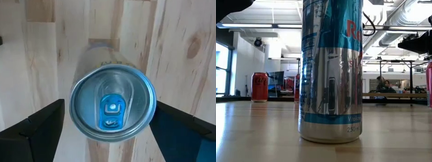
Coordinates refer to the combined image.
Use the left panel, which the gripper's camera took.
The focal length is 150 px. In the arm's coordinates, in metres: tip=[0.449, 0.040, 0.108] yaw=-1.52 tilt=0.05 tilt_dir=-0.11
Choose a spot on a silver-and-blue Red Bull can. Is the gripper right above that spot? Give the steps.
Silver-and-blue Red Bull can: at (112, 106)
Going straight down, the gripper lands at: (106, 105)
Gap right in the image ~ 0.002 m
Gap up in the image ~ 0.009 m
Image right, in the arm's axes = (cos(yaw), sin(yaw)) = (cos(-1.52), sin(-1.52)) = (0.051, -0.999)
Image up, in the arm's axes = (-sin(yaw), cos(yaw)) = (0.999, 0.051)
Move = gap right * image right + gap up * image up = 0.002 * (0.051, -0.999) + 0.009 * (0.999, 0.051) = (0.009, -0.002) m
New position = tip + move = (0.449, 0.040) + (0.009, -0.002) = (0.458, 0.038) m
Length of the move = sqrt(0.009**2 + (-0.002)**2) = 0.009 m
Lined up (within 0.02 m)? 0.009 < 0.02, so yes
